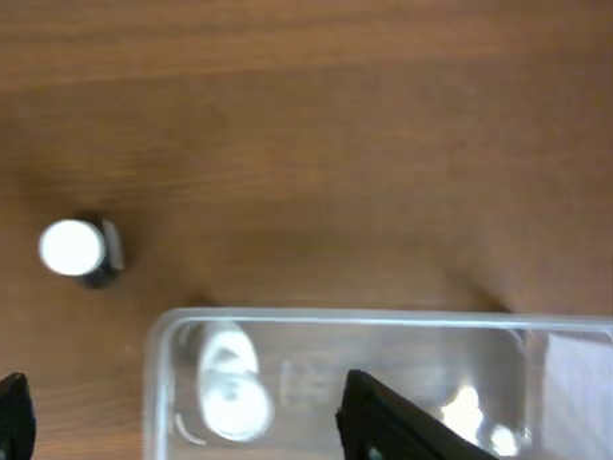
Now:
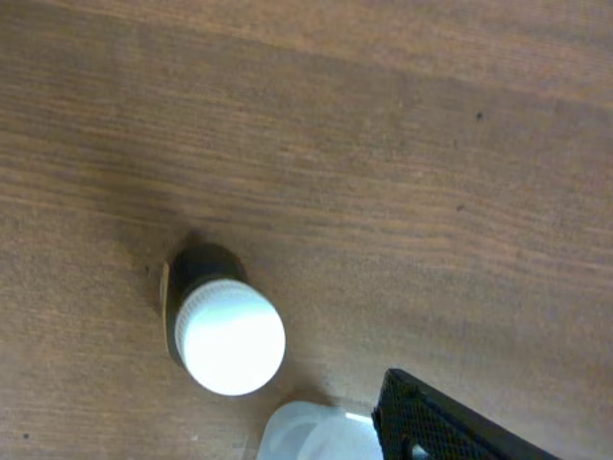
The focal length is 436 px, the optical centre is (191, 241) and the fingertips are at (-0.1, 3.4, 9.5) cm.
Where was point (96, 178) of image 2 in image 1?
[19, 193]
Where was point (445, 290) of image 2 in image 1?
[278, 212]
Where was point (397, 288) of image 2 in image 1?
[244, 218]
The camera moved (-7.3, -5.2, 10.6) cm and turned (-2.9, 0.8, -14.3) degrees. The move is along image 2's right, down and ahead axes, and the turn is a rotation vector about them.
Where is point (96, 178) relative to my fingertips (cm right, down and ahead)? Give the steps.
In image 1: (19, 193)
Lens distortion: small
Without the rotation = (19, 193) rotated by (2.9, -0.8, 14.3) degrees = (31, 128)
Shift in x = 31 - 96 = -65 px
Pixels from centre = 31 - 191 = -160 px
Depth = (focal length * move right - pixels from centre * move ahead) / shift = (436 * (-7.3) - (-160) * 10.6) / (-65) = (-3182.8 - (-1696)) / (-65) = -1486.8 / (-65) = 22.9 cm
Right of the camera = (x - centre x) * depth / focal length = (96 - 191) * 22.9 / 436 = -5.0 cm
Down from the camera = (y - centre y) * depth / focal length = (178 - 241) * 22.9 / 436 = -3.3 cm
Offset = (right, down, depth) - fingertips = (-5.0, -3.3, 22.9) - (-0.1, 3.4, 9.5) = (-4.9, -6.7, 13.4) cm
If I closed now, would that point be between the fingertips? no
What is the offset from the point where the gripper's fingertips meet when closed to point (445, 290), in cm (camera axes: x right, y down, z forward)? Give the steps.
In image 1: (278, 212)
Lens distortion: small
Without the rotation = (278, 212) rotated by (2.9, -0.8, 14.3) degrees = (279, 212)
Shift in x = 279 - 445 = -166 px
Pixels from centre = 279 - 191 = 88 px
Depth = (focal length * move right - pixels from centre * move ahead) / shift = (436 * (-7.3) - 88 * 10.6) / (-166) = (-3182.8 - 932.8) / (-166) = -4115.6 / (-166) = 24.8 cm
Right of the camera ≈ 14.6 cm
Down from the camera ≈ 2.8 cm
Offset = (right, down, depth) - fingertips = (14.6, 2.8, 24.8) - (-0.1, 3.4, 9.5) = (14.7, -0.6, 15.3) cm
If I closed now, would that point be between the fingertips? no
